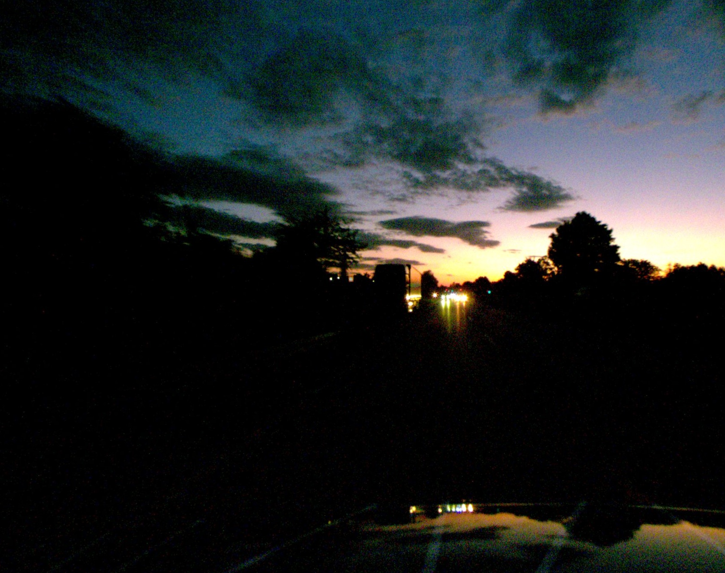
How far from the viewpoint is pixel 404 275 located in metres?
29.9

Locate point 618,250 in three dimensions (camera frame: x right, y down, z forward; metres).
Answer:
(39.08, -5.58, 56.72)

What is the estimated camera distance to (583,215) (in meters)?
55.6

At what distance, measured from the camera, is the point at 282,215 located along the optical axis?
41.9 metres

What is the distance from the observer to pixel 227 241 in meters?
29.7

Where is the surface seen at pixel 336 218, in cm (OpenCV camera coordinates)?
(-255, -695, 4368)

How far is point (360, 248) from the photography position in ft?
144

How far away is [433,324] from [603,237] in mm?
45151

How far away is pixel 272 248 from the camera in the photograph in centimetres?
4185

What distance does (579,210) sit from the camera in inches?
2198

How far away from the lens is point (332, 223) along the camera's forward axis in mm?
43677

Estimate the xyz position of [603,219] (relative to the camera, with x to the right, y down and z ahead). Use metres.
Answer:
(35.82, -10.21, 55.83)

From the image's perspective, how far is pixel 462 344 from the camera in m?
12.6
